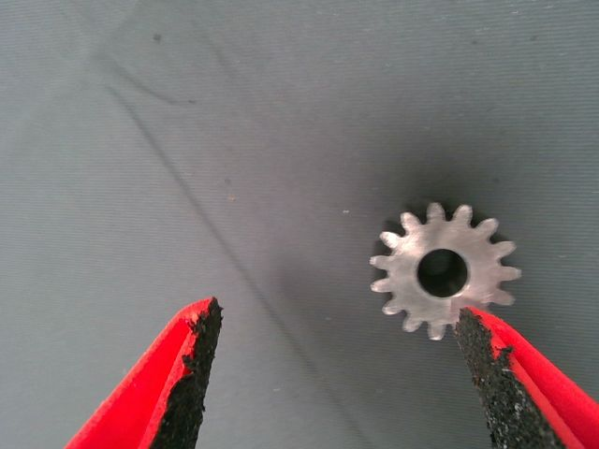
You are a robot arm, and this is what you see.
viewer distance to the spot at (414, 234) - 10.4 cm
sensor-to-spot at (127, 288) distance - 15.4 cm
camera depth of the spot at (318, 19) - 12.3 cm
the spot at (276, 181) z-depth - 13.4 cm
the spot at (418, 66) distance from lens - 11.9 cm
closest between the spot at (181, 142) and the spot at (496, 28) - The spot at (496, 28)
